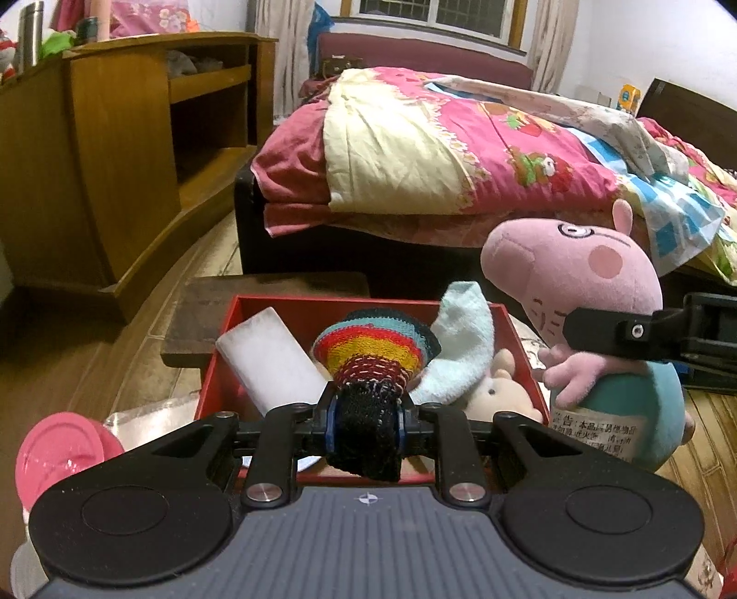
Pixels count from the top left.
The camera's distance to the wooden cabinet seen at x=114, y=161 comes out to 50 cm.
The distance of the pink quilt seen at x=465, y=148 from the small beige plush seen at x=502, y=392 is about 31 cm.
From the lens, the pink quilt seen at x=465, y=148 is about 40 cm away.
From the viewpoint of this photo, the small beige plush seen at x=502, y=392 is 27 cm away.
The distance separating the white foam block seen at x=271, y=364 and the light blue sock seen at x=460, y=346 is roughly 16 cm.
